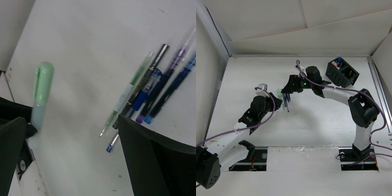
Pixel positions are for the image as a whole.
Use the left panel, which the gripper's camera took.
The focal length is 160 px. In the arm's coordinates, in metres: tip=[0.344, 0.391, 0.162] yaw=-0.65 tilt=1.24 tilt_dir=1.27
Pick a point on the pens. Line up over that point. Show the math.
Pens: pixel (150, 92)
Where the gripper would land: (136, 124)
Gap right in the picture ≈ 0.029 m
Gap up in the picture ≈ 0.043 m
Picture right, in the arm's axes = (cos(yaw), sin(yaw)) = (cos(-0.65), sin(-0.65)) = (0.796, -0.605)
Picture up, in the arm's axes = (-sin(yaw), cos(yaw)) = (0.605, 0.796)
Move = gap right × picture right + gap up × picture up = 0.029 × (0.796, -0.605) + 0.043 × (0.605, 0.796) = (0.049, 0.017) m
New position = tip + move = (0.344, 0.391) + (0.049, 0.017) = (0.393, 0.408) m
Length of the move = √(0.049² + 0.017²) = 0.052 m
Lined up before the move (within 0.02 m)? 0.052 ≥ 0.02, so no
